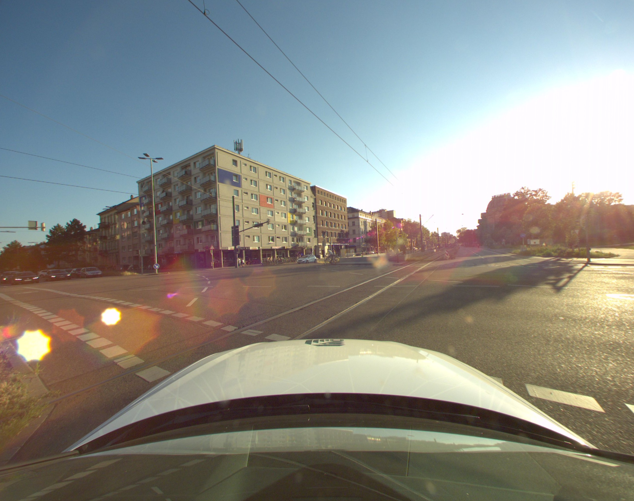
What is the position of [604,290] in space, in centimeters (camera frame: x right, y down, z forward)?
(821, 119, 689)

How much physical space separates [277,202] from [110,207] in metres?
54.6

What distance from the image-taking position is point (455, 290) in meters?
7.82

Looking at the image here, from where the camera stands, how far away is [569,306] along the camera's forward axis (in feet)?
17.8

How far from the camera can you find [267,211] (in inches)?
1998

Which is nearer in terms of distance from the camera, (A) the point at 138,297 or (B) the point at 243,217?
(A) the point at 138,297

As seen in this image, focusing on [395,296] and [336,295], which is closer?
[395,296]

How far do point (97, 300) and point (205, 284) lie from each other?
14.0 ft

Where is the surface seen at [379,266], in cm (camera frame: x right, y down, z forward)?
(499, 145, 2038)

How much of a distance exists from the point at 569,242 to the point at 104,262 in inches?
4007

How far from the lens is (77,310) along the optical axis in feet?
24.0

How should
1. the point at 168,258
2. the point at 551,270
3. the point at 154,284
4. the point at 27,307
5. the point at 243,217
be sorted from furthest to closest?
the point at 168,258
the point at 243,217
the point at 154,284
the point at 551,270
the point at 27,307

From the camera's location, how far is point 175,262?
48675mm

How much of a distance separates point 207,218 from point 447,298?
43983mm

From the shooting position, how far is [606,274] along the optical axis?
997cm

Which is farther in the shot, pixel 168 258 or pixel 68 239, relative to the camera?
pixel 68 239

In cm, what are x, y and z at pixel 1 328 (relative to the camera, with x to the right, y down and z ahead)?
(-706, 172, 524)

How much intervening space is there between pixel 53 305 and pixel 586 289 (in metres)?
17.4

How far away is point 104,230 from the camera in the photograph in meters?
69.1

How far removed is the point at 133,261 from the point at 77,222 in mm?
28702

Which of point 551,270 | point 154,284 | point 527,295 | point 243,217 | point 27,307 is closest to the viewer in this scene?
point 527,295

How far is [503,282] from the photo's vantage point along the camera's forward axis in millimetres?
9158

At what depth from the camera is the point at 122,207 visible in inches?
2554
